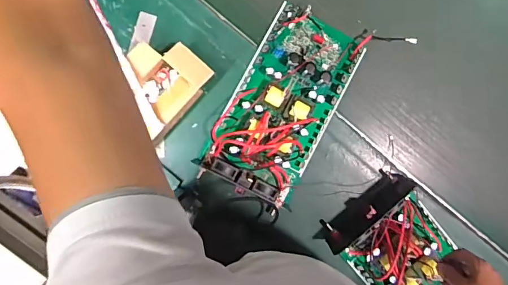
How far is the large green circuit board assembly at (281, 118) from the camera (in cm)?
73.4
